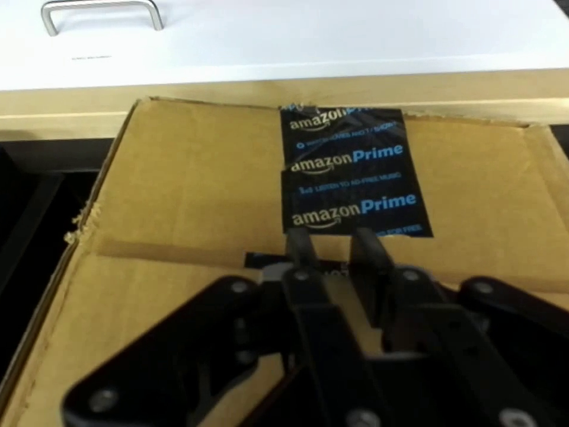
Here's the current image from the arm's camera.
[request] Of the spot at pixel (380, 175) and the spot at pixel (446, 283), which sits deeper in the scene?
[reply] spot at pixel (380, 175)
[request] From the camera, how far is the box at (205, 184)? Report lengths in cm. Just the number.
[reply] 21.9
[request] How far does the camera sit from the spot at pixel (394, 118)? Report lengths in cm. Just the number.
[reply] 25.0
[request] Verify: the spot at pixel (166, 299) has smaller depth from the camera than the spot at pixel (60, 128). (yes/no)
[reply] Yes.
